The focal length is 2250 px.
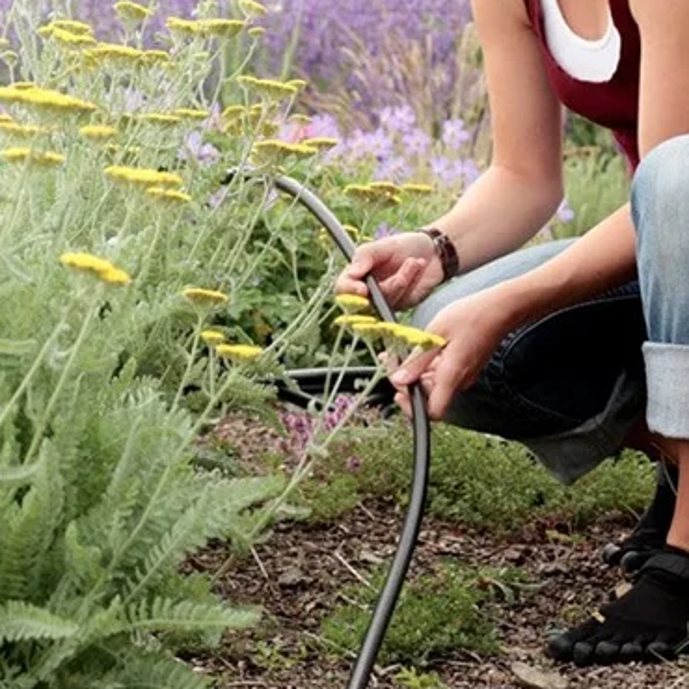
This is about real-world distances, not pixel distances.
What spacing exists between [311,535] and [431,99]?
2853mm

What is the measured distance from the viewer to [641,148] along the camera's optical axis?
289 centimetres

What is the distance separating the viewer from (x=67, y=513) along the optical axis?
2246mm

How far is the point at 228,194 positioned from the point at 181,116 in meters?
0.41

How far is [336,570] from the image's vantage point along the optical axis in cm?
322

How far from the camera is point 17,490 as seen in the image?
7.40 ft

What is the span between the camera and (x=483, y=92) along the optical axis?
611 centimetres

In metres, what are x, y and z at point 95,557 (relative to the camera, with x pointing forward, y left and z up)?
(2.13, 0.23, -0.20)

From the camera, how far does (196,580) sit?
7.75 feet

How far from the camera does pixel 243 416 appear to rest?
4.00 meters

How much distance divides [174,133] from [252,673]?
0.69 metres

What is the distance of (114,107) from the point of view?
3.12 metres

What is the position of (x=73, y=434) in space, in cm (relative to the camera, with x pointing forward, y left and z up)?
(222, 26, -9)

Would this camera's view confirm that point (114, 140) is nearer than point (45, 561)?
No

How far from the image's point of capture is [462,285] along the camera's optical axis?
10.3 ft

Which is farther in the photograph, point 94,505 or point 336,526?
point 336,526

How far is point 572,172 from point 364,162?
808 mm

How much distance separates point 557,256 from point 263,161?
0.41 metres

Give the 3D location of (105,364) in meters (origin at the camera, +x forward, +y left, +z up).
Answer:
(2.25, 0.24, -0.02)

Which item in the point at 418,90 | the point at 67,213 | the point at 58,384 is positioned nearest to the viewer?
the point at 58,384

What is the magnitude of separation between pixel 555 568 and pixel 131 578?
115 centimetres

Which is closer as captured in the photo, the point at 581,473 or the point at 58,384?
the point at 58,384

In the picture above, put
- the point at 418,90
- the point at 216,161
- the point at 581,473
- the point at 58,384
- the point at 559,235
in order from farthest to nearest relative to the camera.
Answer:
the point at 418,90
the point at 559,235
the point at 216,161
the point at 581,473
the point at 58,384
